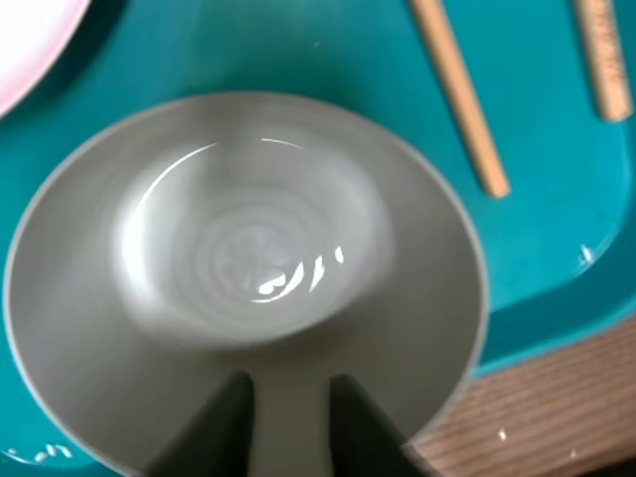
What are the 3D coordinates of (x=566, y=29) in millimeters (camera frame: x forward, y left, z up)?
(134, -75, 63)

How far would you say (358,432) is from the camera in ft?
0.217

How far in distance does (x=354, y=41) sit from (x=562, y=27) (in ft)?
0.207

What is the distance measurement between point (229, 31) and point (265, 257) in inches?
2.75

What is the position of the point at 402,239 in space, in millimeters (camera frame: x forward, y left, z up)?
(132, -25, 0)

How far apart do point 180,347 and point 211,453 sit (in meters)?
0.091

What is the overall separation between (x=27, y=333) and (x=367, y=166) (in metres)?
0.103

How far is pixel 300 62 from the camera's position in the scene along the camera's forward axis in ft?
0.426

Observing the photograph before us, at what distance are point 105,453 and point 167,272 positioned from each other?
55 mm

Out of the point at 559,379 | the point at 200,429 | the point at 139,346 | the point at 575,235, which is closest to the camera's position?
the point at 200,429

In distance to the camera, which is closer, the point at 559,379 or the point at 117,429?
the point at 117,429

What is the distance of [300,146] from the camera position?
0.123 metres

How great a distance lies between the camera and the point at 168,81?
12.8 centimetres

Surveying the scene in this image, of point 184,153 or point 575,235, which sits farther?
point 575,235

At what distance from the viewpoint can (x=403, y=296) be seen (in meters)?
0.137

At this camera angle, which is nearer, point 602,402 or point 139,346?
point 139,346

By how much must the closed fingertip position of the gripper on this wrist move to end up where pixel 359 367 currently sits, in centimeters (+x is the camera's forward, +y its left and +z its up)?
(4.3, -2.0, -0.7)

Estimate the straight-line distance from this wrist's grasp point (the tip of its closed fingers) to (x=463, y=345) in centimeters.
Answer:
5.4

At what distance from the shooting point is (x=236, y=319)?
14.7cm

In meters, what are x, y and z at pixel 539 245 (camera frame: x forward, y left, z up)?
(0.161, -0.081, -0.003)

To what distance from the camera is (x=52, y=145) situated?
132mm

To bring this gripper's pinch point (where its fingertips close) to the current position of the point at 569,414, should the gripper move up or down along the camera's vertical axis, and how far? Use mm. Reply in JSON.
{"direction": "down", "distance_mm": 44}

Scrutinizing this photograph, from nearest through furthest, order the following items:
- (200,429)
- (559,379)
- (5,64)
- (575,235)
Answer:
(200,429)
(5,64)
(575,235)
(559,379)

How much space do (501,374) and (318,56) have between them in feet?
0.478

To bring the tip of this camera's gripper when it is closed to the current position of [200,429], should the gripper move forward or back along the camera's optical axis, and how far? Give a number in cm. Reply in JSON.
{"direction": "back", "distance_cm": 3.1}

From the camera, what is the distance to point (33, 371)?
11.0 centimetres

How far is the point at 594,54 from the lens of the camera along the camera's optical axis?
0.136 m
